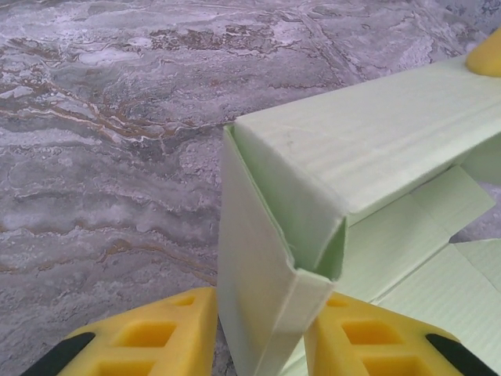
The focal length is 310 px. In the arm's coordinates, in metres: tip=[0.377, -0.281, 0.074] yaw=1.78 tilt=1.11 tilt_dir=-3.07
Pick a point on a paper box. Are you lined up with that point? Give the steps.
Paper box: pixel (350, 188)
Going straight down, the gripper lands at: (258, 304)
Error right in the image ≈ 0.001 m
Error up in the image ≈ 0.004 m
Image right, in the arm's axes = (cos(yaw), sin(yaw)) = (cos(1.78), sin(1.78)) = (-0.208, 0.978)
Image up, in the arm's axes = (-sin(yaw), cos(yaw)) = (-0.978, -0.208)
Move = error right × image right + error up × image up = 0.001 × (-0.208, 0.978) + 0.004 × (-0.978, -0.208) = (-0.004, 0.000) m
New position = tip + move = (0.377, -0.281) + (-0.004, 0.000) = (0.373, -0.281) m
Distance to move = √((-0.004)² + 0.000²) = 0.004 m
Lined up (within 0.02 m)? 0.004 < 0.02, so yes
